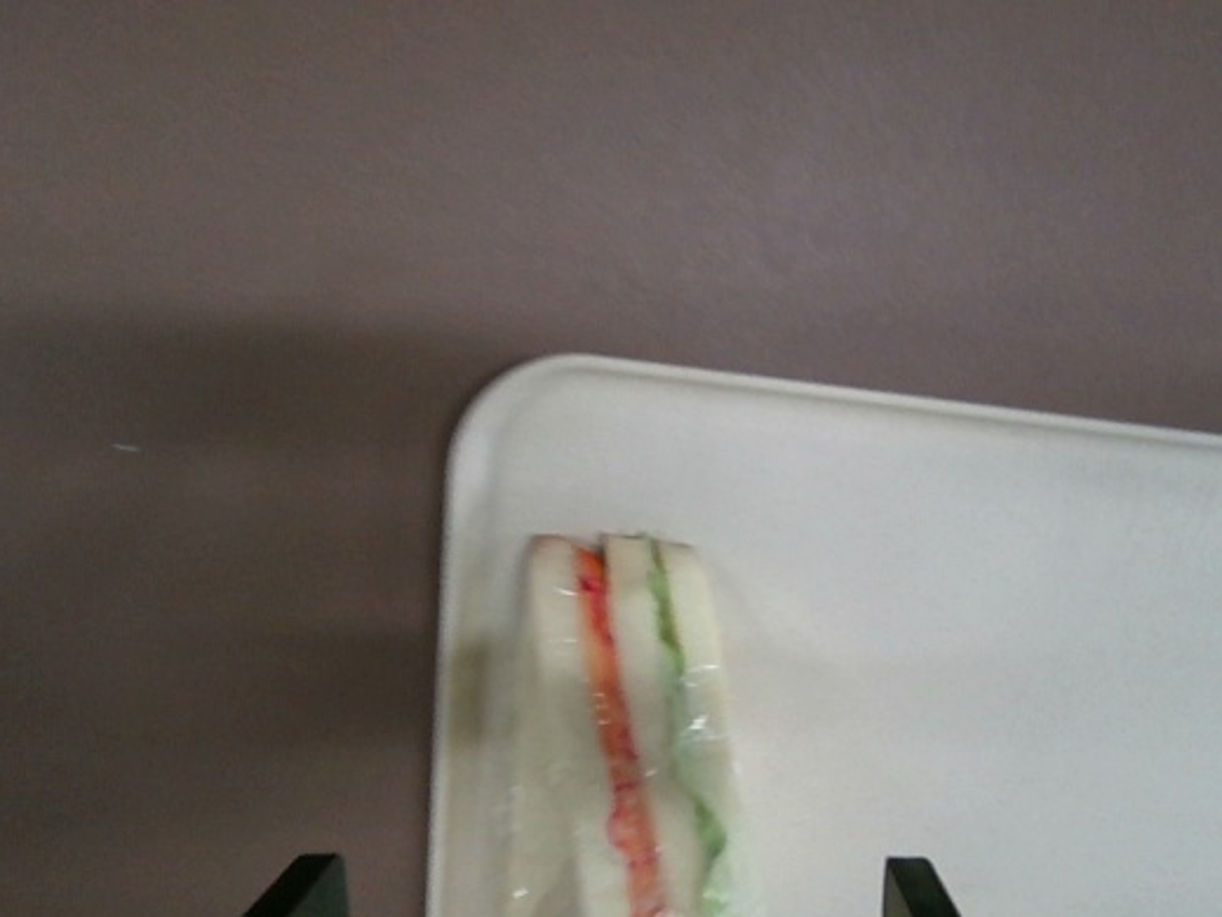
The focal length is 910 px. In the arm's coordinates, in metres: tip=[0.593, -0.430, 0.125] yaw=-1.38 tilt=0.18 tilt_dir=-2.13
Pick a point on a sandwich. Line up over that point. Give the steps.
Sandwich: at (640, 826)
Spot straight below the gripper: (602, 693)
Gap right in the picture ≈ 0.007 m
Gap up in the picture ≈ -0.025 m
Picture right, in the arm's axes = (cos(yaw), sin(yaw)) = (cos(-1.38), sin(-1.38)) = (0.190, -0.982)
Picture up, in the arm's axes = (-sin(yaw), cos(yaw)) = (0.982, 0.190)
Move = gap right * picture right + gap up * picture up = 0.007 * (0.190, -0.982) + (-0.025) * (0.982, 0.190) = (-0.023, -0.012) m
Goal = tip + move = (0.593, -0.430) + (-0.023, -0.012) = (0.570, -0.442) m
Distance to move = sqrt((-0.023)^2 + (-0.012)^2) = 0.026 m
Lined up already (within 0.02 m)? 0.026 >= 0.02, so no
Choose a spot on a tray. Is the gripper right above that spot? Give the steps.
Tray: at (1061, 704)
Spot straight below the gripper: (602, 693)
Gap right in the picture ≈ 0.153 m
Gap up in the picture ≈ -0.032 m
Picture right, in the arm's axes = (cos(yaw), sin(yaw)) = (cos(-1.38), sin(-1.38)) = (0.190, -0.982)
Picture up, in the arm's axes = (-sin(yaw), cos(yaw)) = (0.982, 0.190)
Move = gap right * picture right + gap up * picture up = 0.153 * (0.190, -0.982) + (-0.032) * (0.982, 0.190) = (-0.002, -0.156) m
Goal = tip + move = (0.593, -0.430) + (-0.002, -0.156) = (0.591, -0.586) m
Distance to move = sqrt((-0.002)^2 + (-0.156)^2) = 0.156 m
Lined up (within 0.02 m)? 0.156 >= 0.02, so no
